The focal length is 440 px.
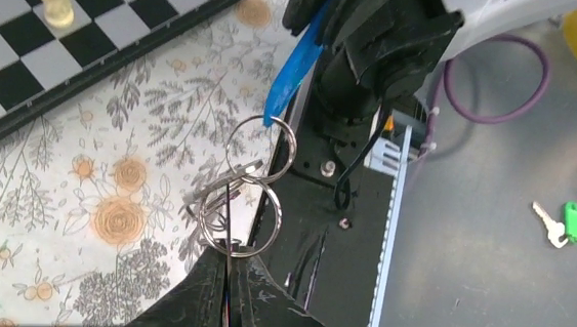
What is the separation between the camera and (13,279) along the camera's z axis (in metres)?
0.303

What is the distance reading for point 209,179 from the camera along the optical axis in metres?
0.388

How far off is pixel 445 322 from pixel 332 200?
0.154m

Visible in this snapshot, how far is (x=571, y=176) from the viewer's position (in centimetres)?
54.0

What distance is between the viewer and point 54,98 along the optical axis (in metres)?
0.345

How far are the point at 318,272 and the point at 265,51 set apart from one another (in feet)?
0.745

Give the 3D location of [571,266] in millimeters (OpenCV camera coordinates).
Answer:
(297, 110, 490)

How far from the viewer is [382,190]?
44.3 centimetres

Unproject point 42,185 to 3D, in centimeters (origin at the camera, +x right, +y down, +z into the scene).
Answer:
(-19.9, 1.7, 33.6)

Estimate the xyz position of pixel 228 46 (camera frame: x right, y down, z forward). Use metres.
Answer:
(-0.062, -0.116, 0.447)

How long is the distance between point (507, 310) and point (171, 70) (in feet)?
1.309

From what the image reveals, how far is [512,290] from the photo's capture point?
45.3 centimetres

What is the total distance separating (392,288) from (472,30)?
22.3cm

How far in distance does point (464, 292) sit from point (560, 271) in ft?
0.409

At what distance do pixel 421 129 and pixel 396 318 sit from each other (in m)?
0.203

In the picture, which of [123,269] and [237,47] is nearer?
[123,269]

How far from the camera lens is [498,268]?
1.500 ft

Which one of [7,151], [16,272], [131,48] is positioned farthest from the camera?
[131,48]

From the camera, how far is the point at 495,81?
55.7cm

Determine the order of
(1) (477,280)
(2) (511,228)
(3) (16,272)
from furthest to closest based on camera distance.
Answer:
(2) (511,228)
(1) (477,280)
(3) (16,272)

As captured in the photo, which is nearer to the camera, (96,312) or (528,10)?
(96,312)

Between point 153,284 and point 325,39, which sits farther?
point 153,284

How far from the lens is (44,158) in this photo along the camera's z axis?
13.56 inches
